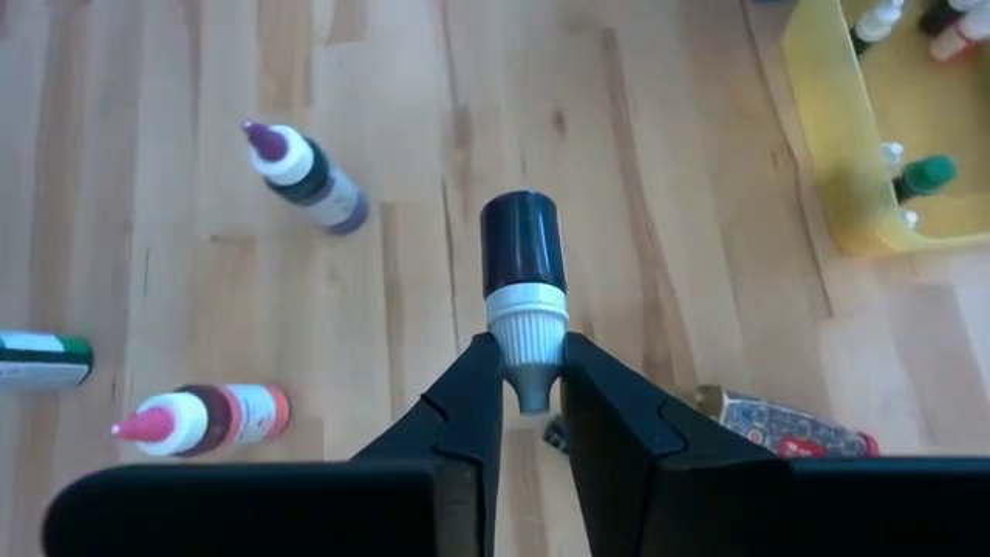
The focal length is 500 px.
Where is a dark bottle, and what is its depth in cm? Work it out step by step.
Location: (523, 265)
Endpoints: (519, 190), (531, 413)
Span in the image = √((531 - 519)² + (413 - 190)²) = 223 px
Physical span ≈ 5.0 cm
Distance from the camera = focal length · physical span / span in the image = 500 · 5.0 / 223 = 11.2 cm
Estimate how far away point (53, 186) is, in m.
0.36
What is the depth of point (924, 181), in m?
0.26
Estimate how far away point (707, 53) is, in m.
0.35
